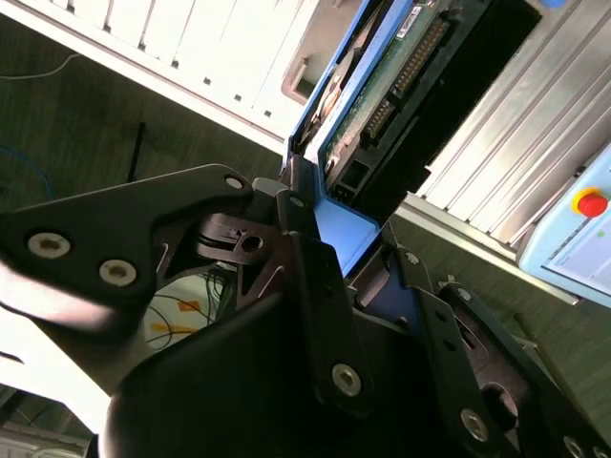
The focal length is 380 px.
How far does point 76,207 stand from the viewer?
0.076 m

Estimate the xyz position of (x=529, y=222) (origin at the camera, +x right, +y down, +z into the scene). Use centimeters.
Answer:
(32.4, -0.6, 54.0)

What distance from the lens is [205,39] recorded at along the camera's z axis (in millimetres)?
422

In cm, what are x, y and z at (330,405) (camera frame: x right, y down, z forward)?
(0.4, 2.9, 6.1)

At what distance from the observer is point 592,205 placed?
17.93 inches

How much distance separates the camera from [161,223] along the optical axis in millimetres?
85

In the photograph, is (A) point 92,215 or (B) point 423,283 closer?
(A) point 92,215

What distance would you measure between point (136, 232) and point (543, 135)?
1.751ft

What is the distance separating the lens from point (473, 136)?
0.476 metres

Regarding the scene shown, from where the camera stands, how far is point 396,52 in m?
0.127

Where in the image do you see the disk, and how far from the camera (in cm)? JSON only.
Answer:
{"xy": [392, 76], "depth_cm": 11.9}

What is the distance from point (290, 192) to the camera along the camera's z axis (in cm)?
12.2

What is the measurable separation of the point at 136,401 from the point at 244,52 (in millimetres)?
439

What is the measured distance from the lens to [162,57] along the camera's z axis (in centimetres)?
43.3

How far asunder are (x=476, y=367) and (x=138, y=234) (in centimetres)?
9.8

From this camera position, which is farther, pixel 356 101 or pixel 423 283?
pixel 356 101

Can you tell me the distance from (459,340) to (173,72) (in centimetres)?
44.9

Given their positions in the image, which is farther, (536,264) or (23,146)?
(23,146)
